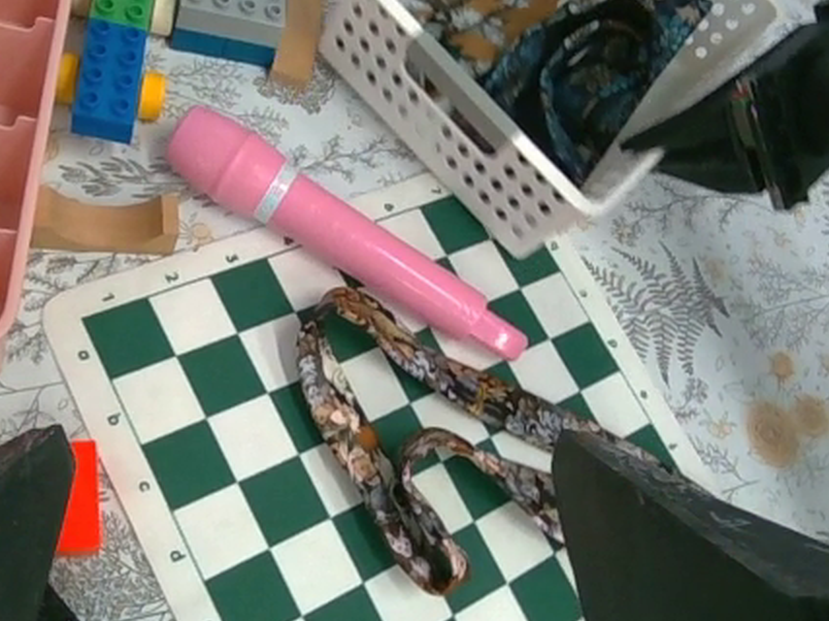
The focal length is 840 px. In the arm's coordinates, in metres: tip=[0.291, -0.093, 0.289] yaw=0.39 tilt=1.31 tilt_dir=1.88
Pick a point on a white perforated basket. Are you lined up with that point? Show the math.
White perforated basket: at (389, 61)
Spot straight below the gripper: (129, 616)
Offset right in the picture: about 0.121 m
Offset up in the picture: about 0.322 m
Picture right, in the arm's axes = (cos(yaw), sin(yaw)) = (cos(0.39), sin(0.39)) = (0.925, 0.380)
Picture up, in the arm's axes = (-sin(yaw), cos(yaw)) = (-0.380, 0.925)
Move = offset right * picture right + offset up * picture up = 0.121 * (0.925, 0.380) + 0.322 * (-0.380, 0.925) = (-0.010, 0.344) m
Goal = tip + move = (0.291, -0.093) + (-0.010, 0.344) = (0.281, 0.251) m
Length of the move = sqrt((-0.010)^2 + 0.344^2) = 0.344 m
Lined up (within 0.02 m)? 0.344 >= 0.02, so no
